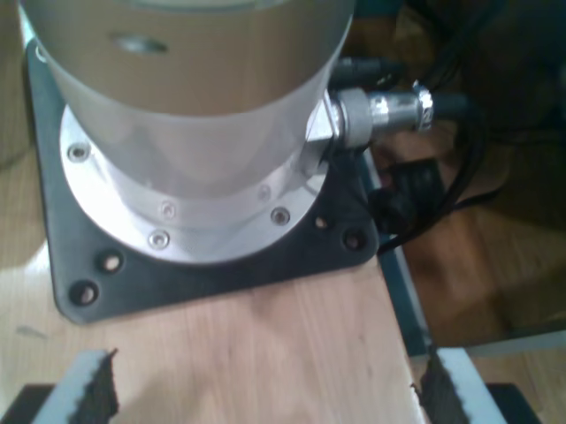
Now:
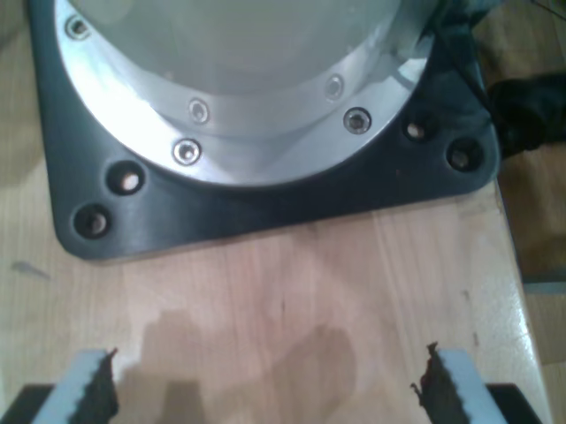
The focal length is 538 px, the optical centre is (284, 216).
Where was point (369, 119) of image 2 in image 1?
[288, 215]
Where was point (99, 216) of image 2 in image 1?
[88, 289]
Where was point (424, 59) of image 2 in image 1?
[323, 175]
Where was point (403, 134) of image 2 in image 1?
[312, 225]
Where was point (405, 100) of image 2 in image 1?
[312, 202]
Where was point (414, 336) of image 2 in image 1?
[326, 370]
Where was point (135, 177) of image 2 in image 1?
[116, 259]
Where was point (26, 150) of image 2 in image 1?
[30, 241]
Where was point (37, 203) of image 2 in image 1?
[38, 281]
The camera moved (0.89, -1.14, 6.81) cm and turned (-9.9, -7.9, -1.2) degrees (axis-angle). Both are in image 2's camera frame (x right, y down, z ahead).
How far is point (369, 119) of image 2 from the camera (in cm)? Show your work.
Same point in image 1: (288, 215)
Lens distortion: small
With the camera's turn undone = (288, 215) rotated by (9.9, 7.9, 1.2) degrees = (365, 121)
Shift in x = 365 − 369 = -4 px, too small to triangulate
Estimated depth ≈ 17.0 cm
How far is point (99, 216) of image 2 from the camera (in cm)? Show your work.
Same point in image 1: (88, 289)
Lens distortion: small
With the camera's turn undone = (88, 289) rotated by (9.9, 7.9, 1.2) degrees = (169, 191)
Shift in x = 169 − 99 = 70 px
Pixels from centre = 169 − 284 = -115 px
Depth = (focal length × move right − pixels from centre × move ahead) ÷ shift = (538 × 0.89 − (-115) × 6.81) ÷ 70 = (478.82 − (-783.15)) ÷ 70 = 1261.97 ÷ 70 = 18.0 cm
